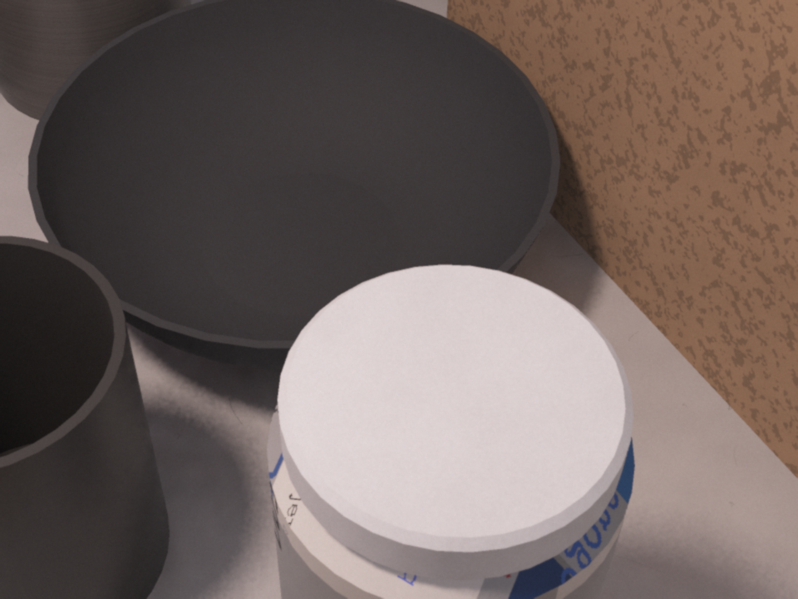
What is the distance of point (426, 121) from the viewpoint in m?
0.513

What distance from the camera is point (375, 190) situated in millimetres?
508

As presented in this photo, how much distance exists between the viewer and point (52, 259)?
1.157ft

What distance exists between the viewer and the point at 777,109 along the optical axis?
36.6cm

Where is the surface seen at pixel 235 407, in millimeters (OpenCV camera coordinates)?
(-57, 38, 441)

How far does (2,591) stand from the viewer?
34.3 centimetres

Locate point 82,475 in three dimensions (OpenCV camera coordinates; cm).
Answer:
(-8.2, 4.6, 32.6)

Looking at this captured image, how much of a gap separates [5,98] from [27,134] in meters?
0.026

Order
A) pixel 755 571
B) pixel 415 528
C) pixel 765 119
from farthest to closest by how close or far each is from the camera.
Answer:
pixel 755 571 > pixel 765 119 > pixel 415 528

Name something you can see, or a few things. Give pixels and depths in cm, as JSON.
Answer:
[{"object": "jar", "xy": [450, 443], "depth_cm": 25.4}]

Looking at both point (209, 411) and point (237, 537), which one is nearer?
point (237, 537)

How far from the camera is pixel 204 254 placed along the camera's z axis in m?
0.483

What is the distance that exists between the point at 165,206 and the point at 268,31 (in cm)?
8.7

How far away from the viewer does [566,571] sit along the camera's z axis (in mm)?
256

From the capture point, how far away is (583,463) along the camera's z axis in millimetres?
251

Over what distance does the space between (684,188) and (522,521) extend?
8.20 inches

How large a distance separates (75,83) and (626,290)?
22.3 centimetres

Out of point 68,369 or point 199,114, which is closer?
point 68,369
